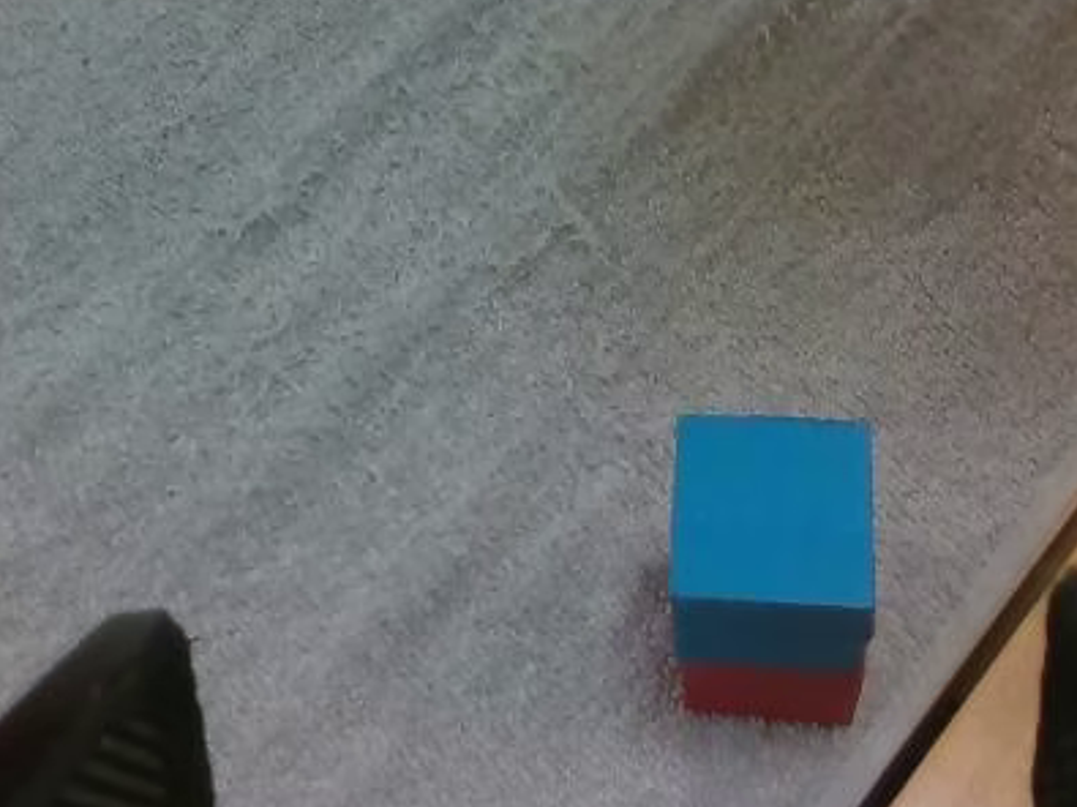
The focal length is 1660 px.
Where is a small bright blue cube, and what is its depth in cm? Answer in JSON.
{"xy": [775, 505], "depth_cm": 32.2}
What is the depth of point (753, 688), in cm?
35.4
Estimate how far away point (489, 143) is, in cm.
47.3
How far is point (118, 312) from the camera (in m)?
0.451
